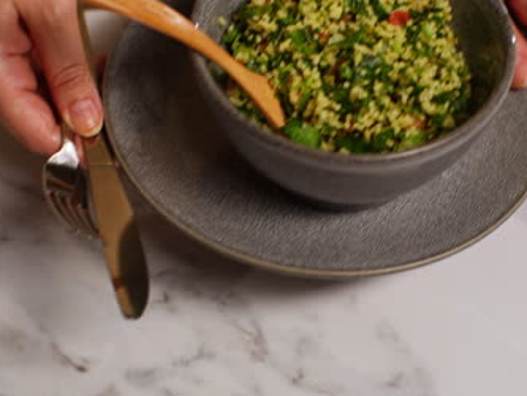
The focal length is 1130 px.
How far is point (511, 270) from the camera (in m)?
0.701
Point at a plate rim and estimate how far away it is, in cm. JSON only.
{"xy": [307, 270], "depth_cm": 62.3}
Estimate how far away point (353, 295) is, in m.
0.685
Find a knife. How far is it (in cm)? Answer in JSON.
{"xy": [114, 217], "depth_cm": 64.2}
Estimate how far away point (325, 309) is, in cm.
68.0
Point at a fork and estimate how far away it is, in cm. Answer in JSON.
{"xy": [68, 186], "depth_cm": 66.3}
